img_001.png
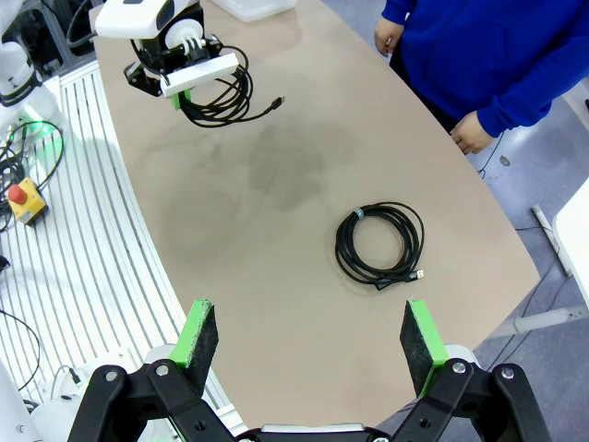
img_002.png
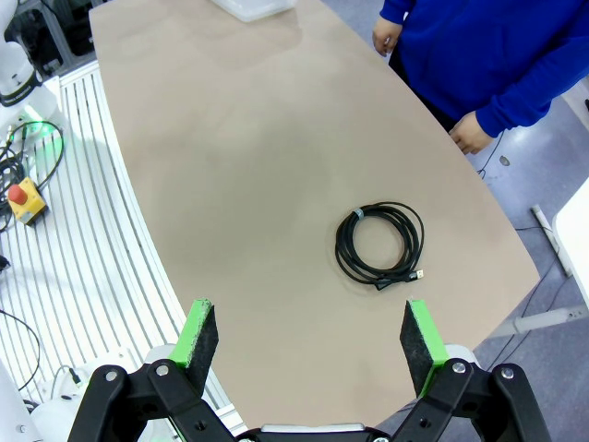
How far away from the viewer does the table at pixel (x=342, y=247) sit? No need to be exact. 20 inches
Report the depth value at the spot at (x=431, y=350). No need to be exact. 4 inches
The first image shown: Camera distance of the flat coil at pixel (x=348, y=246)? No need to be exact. 20 inches
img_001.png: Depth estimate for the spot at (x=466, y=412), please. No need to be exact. 3 inches
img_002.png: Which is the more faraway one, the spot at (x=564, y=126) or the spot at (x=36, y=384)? the spot at (x=564, y=126)
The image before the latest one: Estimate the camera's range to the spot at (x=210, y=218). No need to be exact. 20 inches
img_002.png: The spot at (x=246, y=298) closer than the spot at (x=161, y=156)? yes
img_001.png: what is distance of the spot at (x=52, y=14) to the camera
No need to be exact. 47 inches
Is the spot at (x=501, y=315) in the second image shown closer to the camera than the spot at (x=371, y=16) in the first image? yes
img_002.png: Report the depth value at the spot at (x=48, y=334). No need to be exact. 21 inches
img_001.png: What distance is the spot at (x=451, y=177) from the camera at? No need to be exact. 23 inches
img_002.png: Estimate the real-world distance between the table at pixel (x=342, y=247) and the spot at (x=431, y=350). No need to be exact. 16 inches
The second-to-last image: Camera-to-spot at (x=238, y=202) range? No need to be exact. 21 inches
